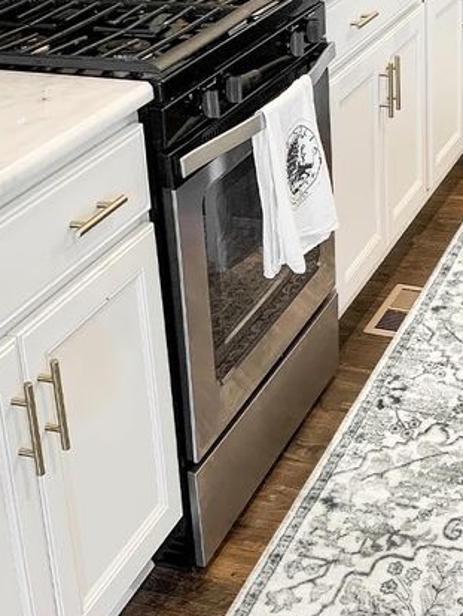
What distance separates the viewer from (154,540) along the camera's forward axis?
2.18 metres

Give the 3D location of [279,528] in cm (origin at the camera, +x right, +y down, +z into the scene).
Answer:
(9, 43, 246)

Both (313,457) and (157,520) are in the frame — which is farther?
(313,457)

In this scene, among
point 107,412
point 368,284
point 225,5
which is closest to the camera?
point 107,412

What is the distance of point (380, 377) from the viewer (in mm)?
2990

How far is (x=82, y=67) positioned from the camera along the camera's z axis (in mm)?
2024

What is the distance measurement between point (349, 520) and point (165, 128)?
89 centimetres

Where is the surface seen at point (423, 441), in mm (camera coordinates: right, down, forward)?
(415, 288, 2706)

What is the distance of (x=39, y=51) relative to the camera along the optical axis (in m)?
2.11

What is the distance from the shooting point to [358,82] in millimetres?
2987

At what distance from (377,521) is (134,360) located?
682mm

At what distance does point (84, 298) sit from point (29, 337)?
0.50ft

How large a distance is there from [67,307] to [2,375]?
179 millimetres

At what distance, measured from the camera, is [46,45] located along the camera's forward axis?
215 centimetres

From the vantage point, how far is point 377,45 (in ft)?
10.2

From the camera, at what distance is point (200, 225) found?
2155 millimetres

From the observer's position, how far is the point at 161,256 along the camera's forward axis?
6.91ft

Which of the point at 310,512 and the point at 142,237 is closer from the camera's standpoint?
the point at 142,237

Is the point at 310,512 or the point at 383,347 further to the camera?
the point at 383,347

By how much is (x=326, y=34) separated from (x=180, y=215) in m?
0.84

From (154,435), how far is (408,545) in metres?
0.57

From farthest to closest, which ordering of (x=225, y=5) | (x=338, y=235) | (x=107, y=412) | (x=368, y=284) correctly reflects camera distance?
(x=368, y=284) → (x=338, y=235) → (x=225, y=5) → (x=107, y=412)

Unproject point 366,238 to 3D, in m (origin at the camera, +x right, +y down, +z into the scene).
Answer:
(0.34, -0.17, 3.19)
